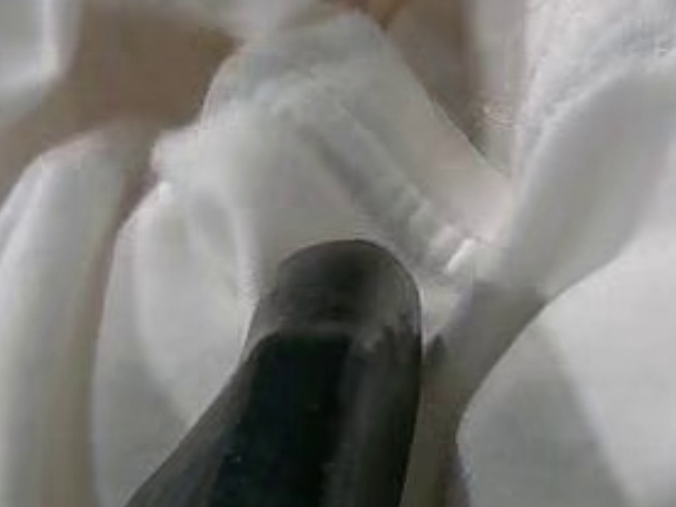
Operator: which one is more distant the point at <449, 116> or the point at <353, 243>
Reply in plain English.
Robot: I think the point at <449, 116>.
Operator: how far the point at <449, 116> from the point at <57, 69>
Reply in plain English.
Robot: I'd say 5.2cm.
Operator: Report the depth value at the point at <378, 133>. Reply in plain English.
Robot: 11.8cm or so.
